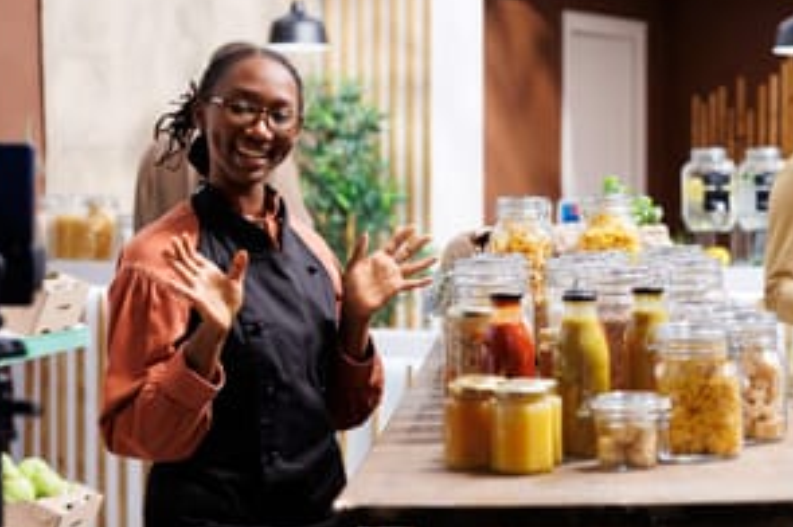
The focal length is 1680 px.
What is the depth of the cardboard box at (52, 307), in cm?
352.0
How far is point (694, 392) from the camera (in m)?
2.320
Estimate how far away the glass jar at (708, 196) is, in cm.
595.3
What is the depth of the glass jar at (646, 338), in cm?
241.2
